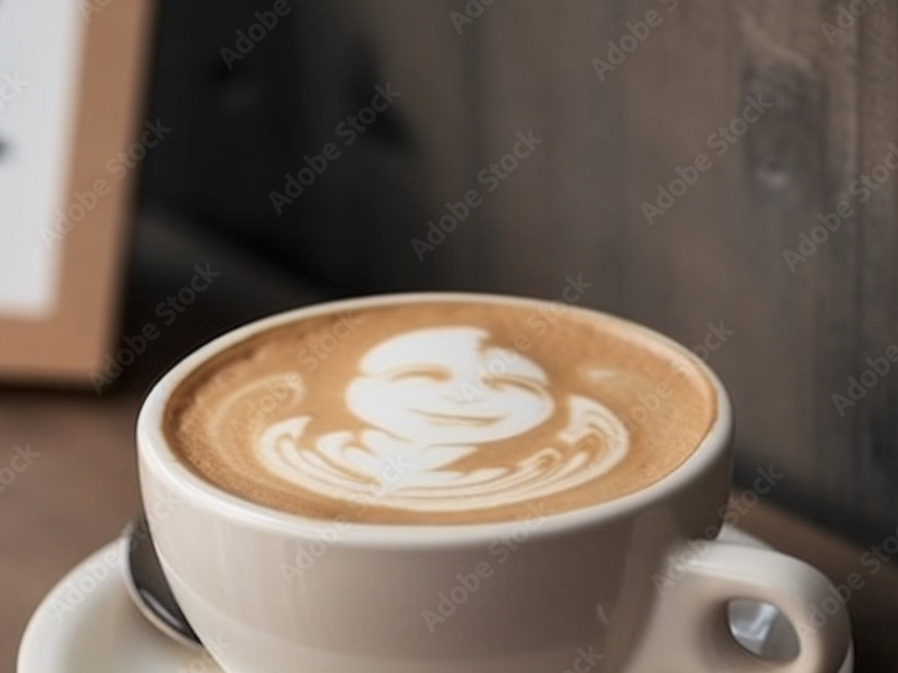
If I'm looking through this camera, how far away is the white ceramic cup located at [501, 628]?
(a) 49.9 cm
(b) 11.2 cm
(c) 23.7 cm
(a)

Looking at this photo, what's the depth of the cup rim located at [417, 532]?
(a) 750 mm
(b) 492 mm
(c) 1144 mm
(b)

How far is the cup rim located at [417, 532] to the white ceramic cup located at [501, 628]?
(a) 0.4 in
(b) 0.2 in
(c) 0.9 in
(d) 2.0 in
(c)

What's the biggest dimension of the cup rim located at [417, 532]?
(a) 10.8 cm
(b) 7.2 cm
(a)

